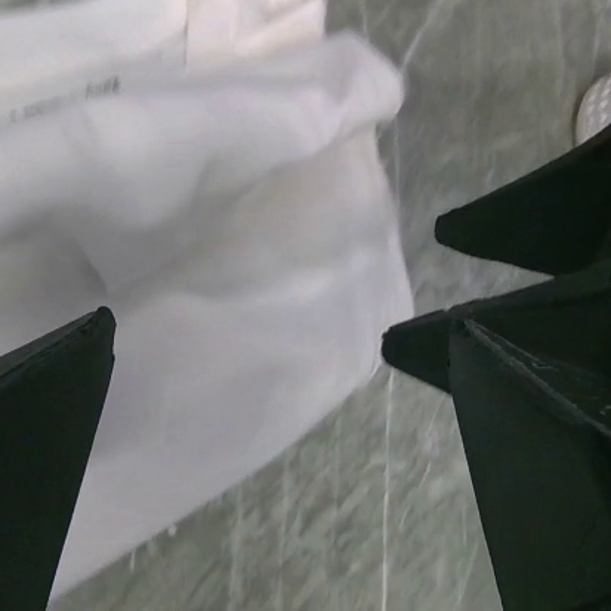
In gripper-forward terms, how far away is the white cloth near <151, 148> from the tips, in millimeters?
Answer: 68
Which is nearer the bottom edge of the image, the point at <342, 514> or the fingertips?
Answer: the point at <342, 514>
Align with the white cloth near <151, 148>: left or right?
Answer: left
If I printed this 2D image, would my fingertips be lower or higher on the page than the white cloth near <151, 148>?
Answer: lower
